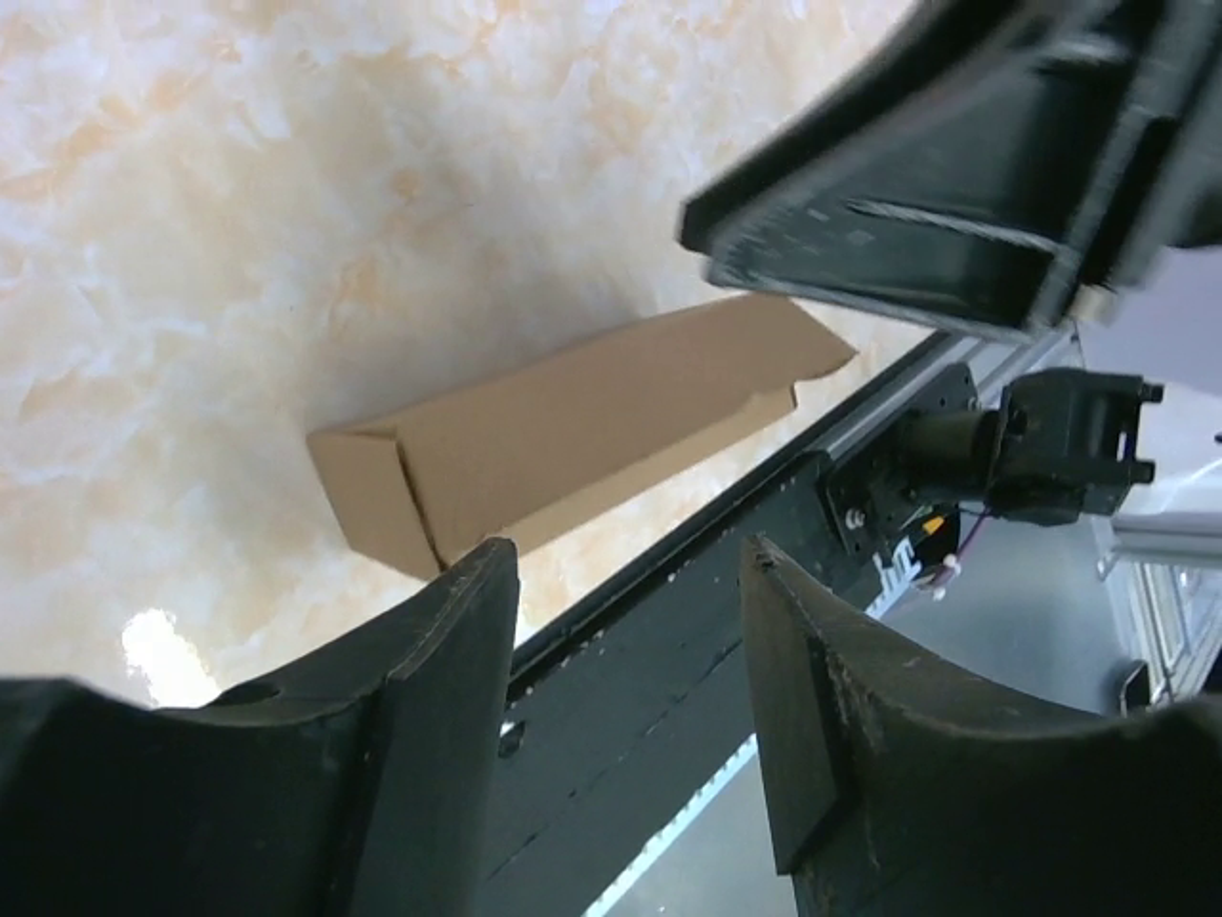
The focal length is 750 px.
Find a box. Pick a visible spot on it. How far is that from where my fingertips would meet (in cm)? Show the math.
Where the fingertips would meet: at (625, 556), depth ≈ 14.9 cm
Box: at (527, 453), depth ≈ 22.5 cm
Ahead = object depth - fingertip depth = 22.5 - 14.9 = 7.6 cm
Right of the fingertips ≈ -2.9 cm
Down from the fingertips ≈ -2.1 cm
Total distance = sqrt(ahead^2 + right^2 + down^2) = sqrt(7.6^2 + (-2.9)^2 + (-2.1)^2) = 8.4 cm
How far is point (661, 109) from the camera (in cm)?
40.6
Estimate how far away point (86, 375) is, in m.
0.252
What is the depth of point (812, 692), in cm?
9.0
